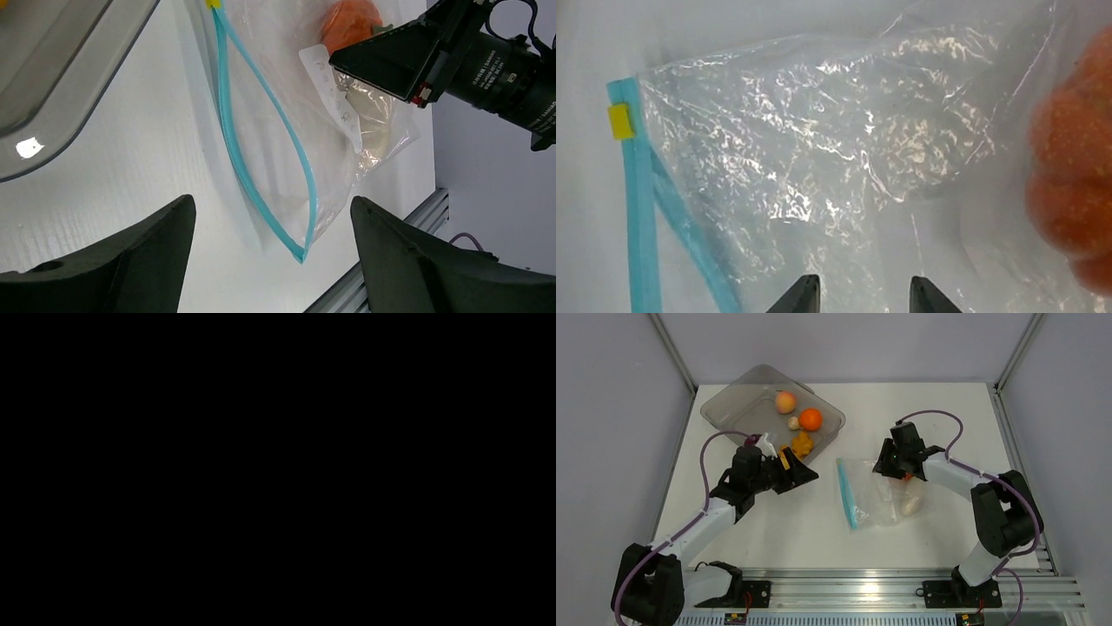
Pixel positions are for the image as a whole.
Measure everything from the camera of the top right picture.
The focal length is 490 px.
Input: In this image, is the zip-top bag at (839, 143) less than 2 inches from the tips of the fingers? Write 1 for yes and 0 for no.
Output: 0
